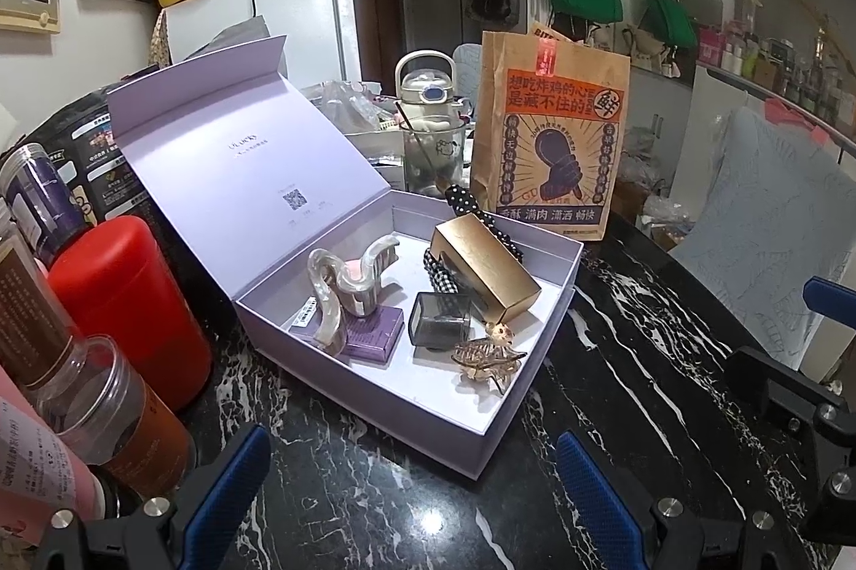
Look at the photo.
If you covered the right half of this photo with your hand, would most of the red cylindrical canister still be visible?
Yes
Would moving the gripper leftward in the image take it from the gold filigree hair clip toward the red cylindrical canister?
Yes
